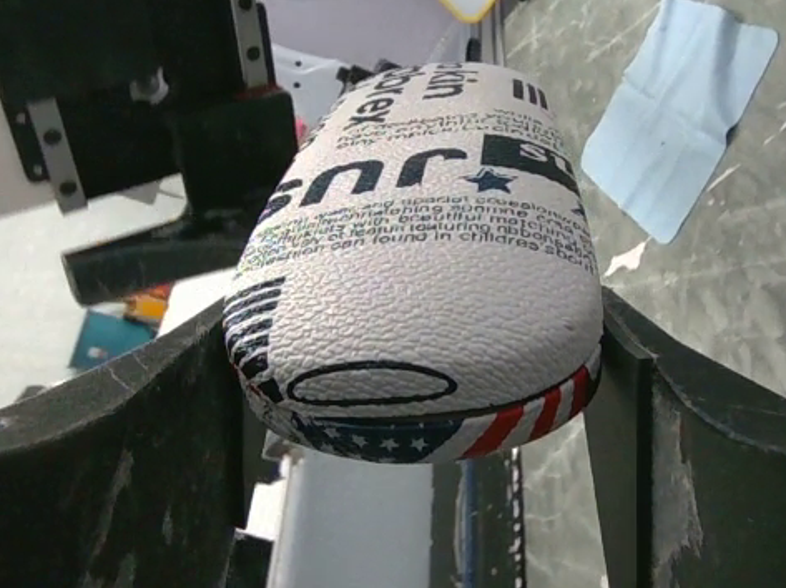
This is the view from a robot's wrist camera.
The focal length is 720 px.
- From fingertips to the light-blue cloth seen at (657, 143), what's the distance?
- 0.327 m
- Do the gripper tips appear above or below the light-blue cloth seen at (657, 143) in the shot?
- below
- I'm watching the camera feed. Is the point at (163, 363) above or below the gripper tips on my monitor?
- below
